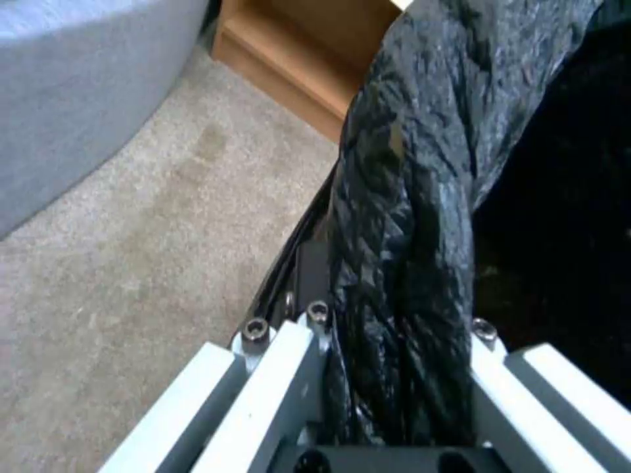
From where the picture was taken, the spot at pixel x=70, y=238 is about 38 cm away.
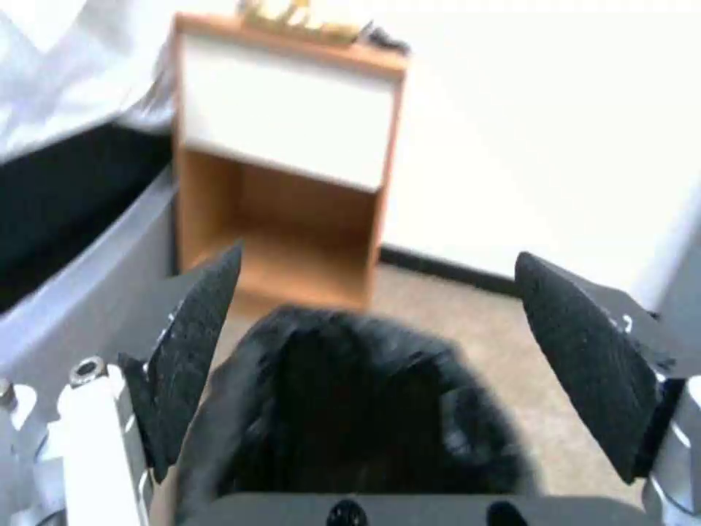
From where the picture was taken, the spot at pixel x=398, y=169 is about 98 cm away.
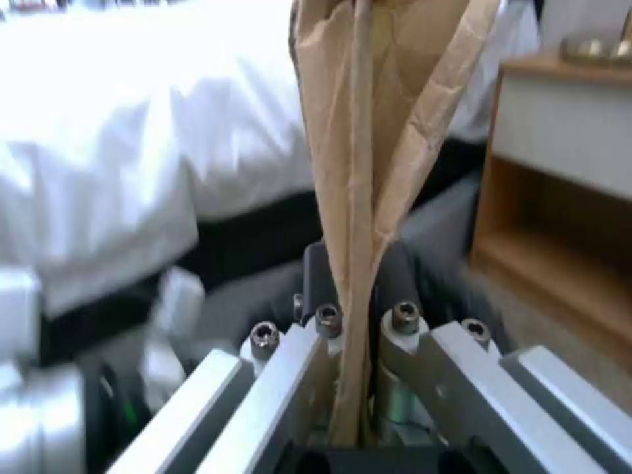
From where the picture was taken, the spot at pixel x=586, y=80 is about 62 cm away.
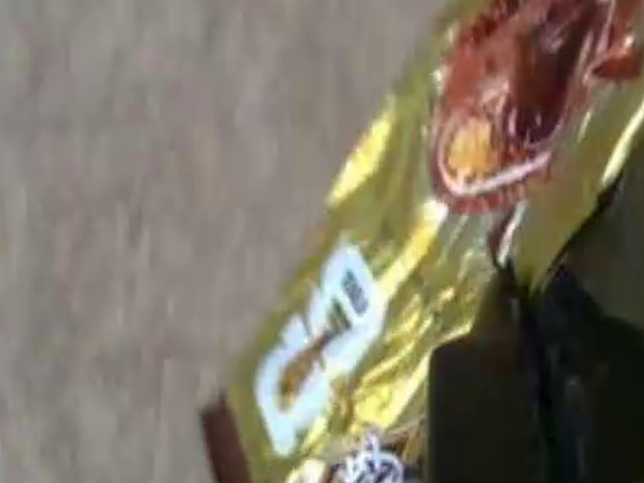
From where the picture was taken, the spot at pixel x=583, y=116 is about 13 cm away.
